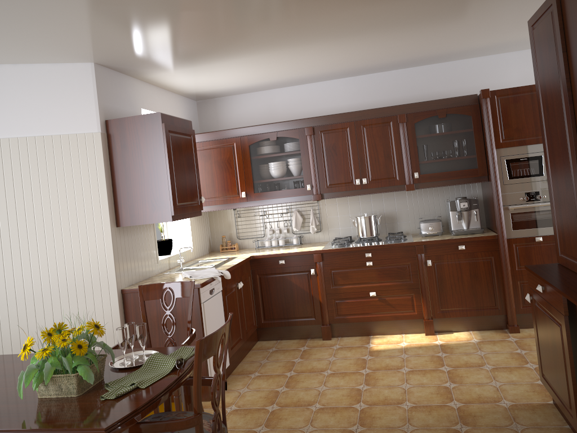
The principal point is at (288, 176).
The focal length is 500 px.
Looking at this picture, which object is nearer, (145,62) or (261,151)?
(145,62)

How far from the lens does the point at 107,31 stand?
2968 mm

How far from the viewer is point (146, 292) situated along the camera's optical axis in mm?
2851

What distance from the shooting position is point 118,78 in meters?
3.87

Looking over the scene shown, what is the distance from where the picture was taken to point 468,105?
14.4 ft

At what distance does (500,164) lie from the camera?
4.22 m

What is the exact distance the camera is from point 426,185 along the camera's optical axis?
14.6 ft

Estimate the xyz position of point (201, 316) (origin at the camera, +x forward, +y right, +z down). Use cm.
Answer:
(345, -60, 97)

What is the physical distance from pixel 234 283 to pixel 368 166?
1593 mm

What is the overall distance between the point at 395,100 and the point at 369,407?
2.94 metres

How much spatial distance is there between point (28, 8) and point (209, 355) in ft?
6.44

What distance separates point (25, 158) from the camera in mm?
3362

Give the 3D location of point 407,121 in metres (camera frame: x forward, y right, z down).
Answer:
(4.48, 1.07, -0.50)

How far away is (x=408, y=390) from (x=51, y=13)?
3.09m

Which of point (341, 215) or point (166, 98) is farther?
point (341, 215)

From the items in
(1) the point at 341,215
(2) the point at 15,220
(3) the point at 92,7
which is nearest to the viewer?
(3) the point at 92,7

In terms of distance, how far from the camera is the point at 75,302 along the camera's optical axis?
341 centimetres

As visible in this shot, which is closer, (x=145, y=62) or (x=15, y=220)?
(x=15, y=220)

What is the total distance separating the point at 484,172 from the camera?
434 centimetres

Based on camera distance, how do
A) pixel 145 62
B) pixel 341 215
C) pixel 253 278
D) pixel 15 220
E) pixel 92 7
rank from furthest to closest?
pixel 341 215 → pixel 253 278 → pixel 145 62 → pixel 15 220 → pixel 92 7

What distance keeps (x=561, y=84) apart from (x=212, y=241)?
3797mm

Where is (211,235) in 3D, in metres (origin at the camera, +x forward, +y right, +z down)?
(5.36, -0.83, 0.64)

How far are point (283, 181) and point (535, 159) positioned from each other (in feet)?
7.19
